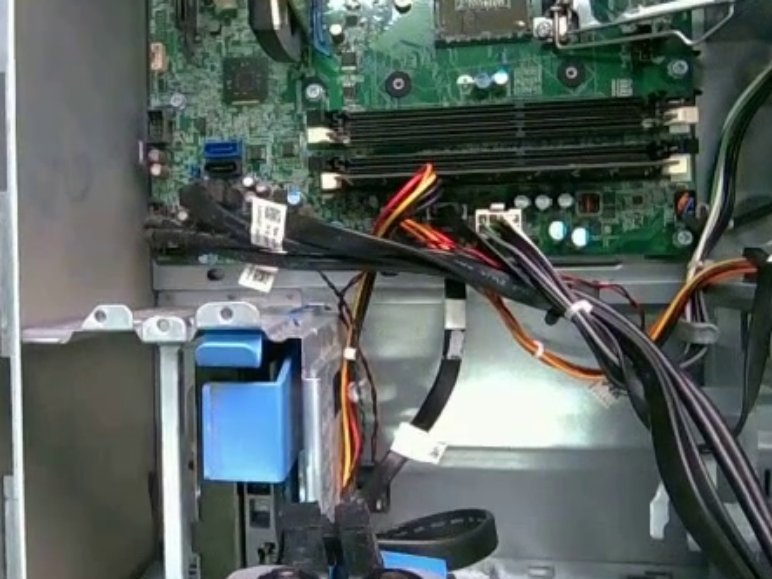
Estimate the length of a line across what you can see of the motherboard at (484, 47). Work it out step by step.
Real span ≈ 23.9 cm
Edge pixels: (150, 47), (689, 47)
Span in the image = 689 − 150 = 539 px
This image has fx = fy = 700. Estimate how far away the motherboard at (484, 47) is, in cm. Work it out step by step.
Depth = focal length × real span / span in the image = 700 × 23.9 / 539 = 31.0 cm
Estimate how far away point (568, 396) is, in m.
0.316
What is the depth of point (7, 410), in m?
0.186
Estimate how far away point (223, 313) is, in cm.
18.6
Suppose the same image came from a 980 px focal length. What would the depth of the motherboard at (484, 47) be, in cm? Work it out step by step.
Depth = focal length × real span / span in the image = 980 × 23.9 / 539 = 43.5 cm
